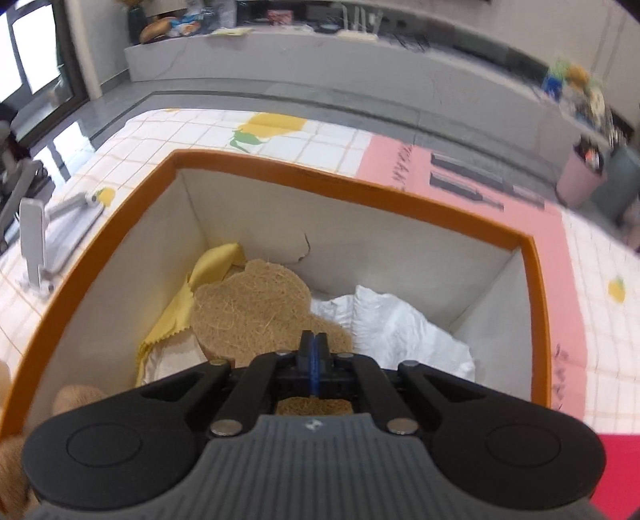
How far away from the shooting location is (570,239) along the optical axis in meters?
0.296

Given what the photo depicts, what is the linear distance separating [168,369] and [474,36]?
1795mm

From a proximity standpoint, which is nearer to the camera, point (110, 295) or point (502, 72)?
point (110, 295)

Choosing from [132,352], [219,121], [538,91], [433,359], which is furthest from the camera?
[538,91]

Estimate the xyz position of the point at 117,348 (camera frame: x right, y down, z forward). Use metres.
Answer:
(-0.132, 0.052, 0.163)

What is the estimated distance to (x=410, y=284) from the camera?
193mm

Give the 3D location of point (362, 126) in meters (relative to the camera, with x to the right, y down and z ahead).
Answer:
(0.195, -0.608, 1.163)

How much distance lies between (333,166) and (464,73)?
49.21 inches

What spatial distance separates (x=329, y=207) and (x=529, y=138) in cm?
155.7

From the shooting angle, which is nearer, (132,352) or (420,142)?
(132,352)

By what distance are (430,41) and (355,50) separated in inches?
17.76

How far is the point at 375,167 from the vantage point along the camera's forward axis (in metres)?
0.329

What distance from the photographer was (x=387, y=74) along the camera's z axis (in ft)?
3.931

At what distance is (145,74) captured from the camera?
1538 millimetres

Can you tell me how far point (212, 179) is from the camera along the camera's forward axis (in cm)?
18.2

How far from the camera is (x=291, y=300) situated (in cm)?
18.8

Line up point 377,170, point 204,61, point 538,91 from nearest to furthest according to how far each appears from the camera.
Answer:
point 377,170, point 538,91, point 204,61

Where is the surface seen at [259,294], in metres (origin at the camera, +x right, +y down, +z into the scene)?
(-0.036, 0.016, 0.190)

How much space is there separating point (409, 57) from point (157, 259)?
143.3 cm

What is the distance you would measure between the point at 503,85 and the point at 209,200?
147.6 cm

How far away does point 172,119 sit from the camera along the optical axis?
0.402 metres

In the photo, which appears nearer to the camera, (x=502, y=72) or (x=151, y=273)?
(x=151, y=273)

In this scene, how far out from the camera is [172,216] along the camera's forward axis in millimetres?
189
